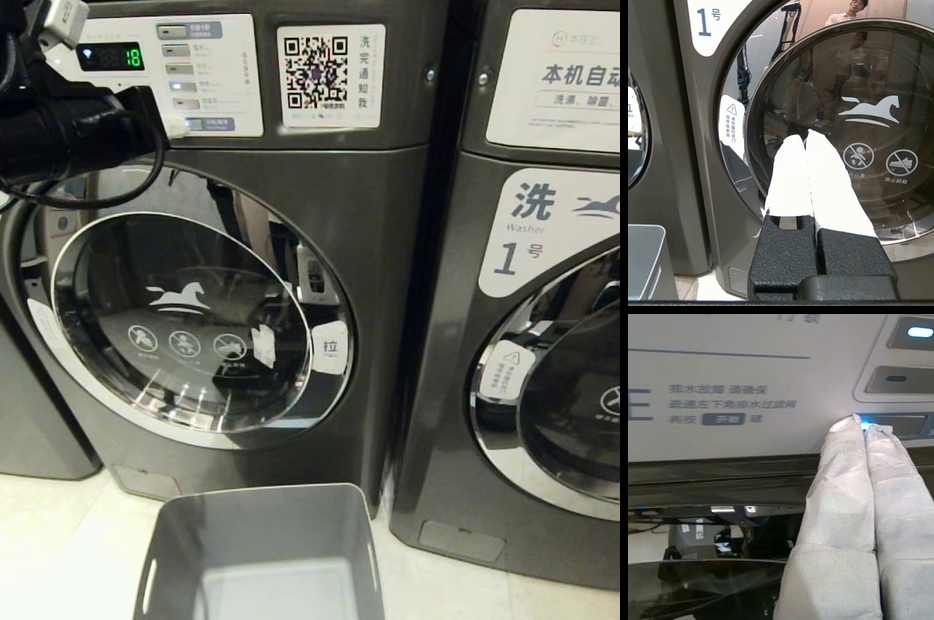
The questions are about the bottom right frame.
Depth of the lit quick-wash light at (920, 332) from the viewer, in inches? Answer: 3.8 in
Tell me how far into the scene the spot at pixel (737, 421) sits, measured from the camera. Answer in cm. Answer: 11.1 cm
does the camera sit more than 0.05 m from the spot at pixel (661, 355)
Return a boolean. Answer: True
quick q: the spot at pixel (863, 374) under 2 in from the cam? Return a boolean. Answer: False
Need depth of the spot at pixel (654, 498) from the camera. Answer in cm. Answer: 12.6 cm
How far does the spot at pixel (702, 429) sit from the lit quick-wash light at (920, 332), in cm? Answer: 5.9 cm
